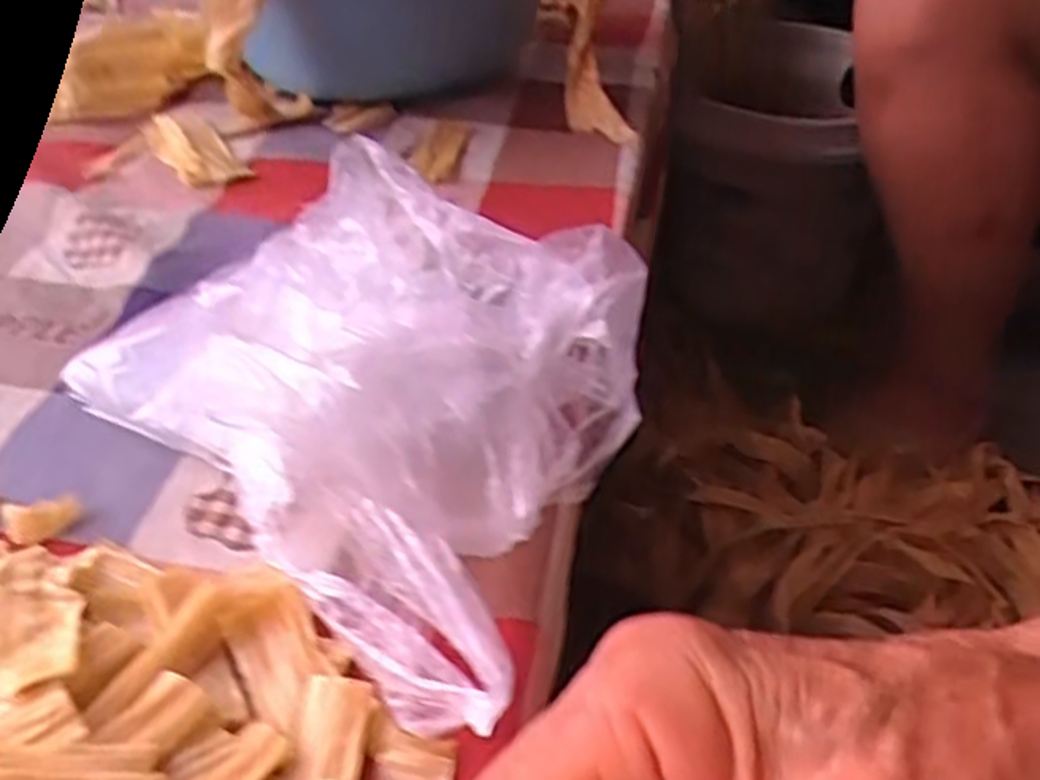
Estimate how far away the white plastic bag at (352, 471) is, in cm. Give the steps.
Edge pixels: (98, 341), (488, 732)
Actual size ≈ 20.9 cm
Apparent size = √((488 − 98)² + (732 − 341)²) = 552 px
Focal length ≈ 990 px
Distance from the camera = focal length × actual size / apparent size = 990 × 20.9 / 552 = 37.5 cm
